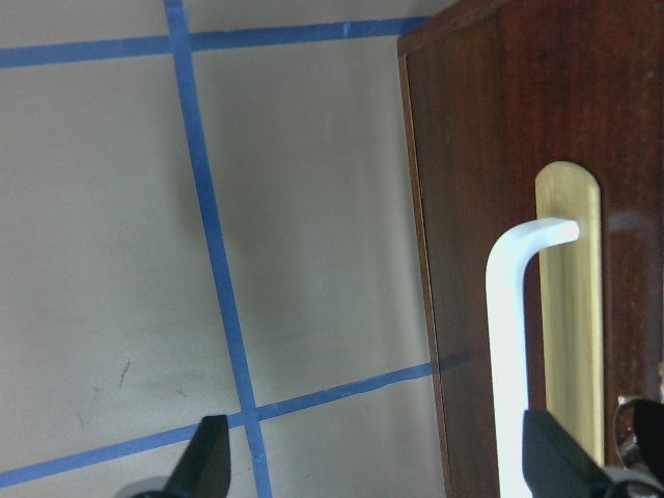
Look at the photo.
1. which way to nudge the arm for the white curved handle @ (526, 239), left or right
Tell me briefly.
My answer: right.
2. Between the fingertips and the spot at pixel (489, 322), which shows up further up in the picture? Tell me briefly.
In the picture, the spot at pixel (489, 322) appears further up.
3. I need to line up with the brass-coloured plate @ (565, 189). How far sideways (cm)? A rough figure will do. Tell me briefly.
Around 7 centimeters right.
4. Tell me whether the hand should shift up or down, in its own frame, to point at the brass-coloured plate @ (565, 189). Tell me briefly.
Shift up.
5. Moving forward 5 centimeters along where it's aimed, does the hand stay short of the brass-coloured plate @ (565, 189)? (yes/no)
No
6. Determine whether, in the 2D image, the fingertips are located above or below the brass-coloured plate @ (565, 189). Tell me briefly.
The fingertips appear below the brass-coloured plate @ (565, 189) in the 2D image.
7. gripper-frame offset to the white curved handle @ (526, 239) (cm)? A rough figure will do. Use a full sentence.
Move the gripper 5 centimeters right, 6 centimeters up and 1 centimeter forward.
